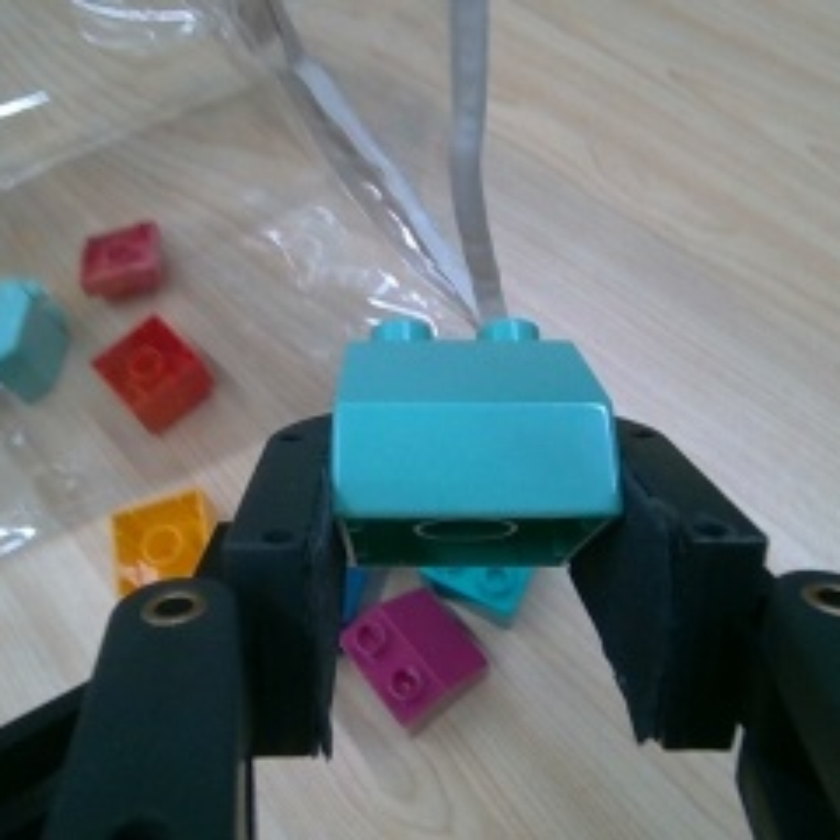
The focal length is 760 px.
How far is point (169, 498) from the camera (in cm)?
25.0
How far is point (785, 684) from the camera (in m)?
0.07
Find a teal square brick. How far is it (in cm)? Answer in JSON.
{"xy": [8, 323], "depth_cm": 28.4}
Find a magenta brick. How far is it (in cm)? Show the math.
Location: (411, 649)
Edge pixels: (377, 606), (452, 699)
Size in pixels = sqrt((452 - 377)**2 + (699 - 606)**2) = 119 px
Actual size ~ 3.3 cm
Distance from the camera = focal length * actual size / size in pixels = 760 * 3.3 / 119 = 21.1 cm
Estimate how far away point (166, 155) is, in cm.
36.8
